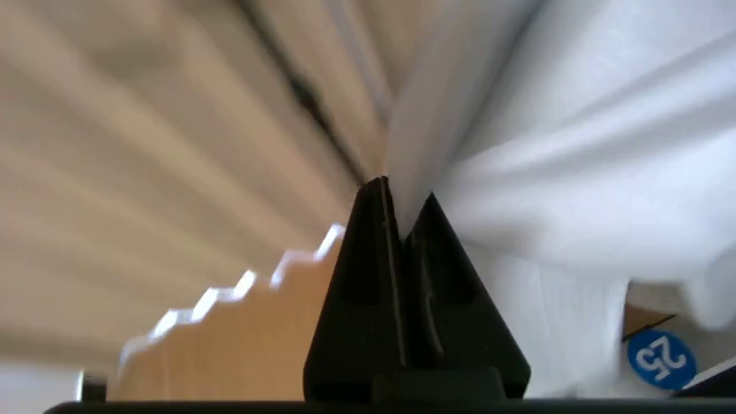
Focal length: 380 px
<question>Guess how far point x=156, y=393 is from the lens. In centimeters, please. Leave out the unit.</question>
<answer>127.9</answer>
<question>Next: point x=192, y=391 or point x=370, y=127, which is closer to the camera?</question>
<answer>point x=370, y=127</answer>
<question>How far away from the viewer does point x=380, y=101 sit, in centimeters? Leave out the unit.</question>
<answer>78.8</answer>
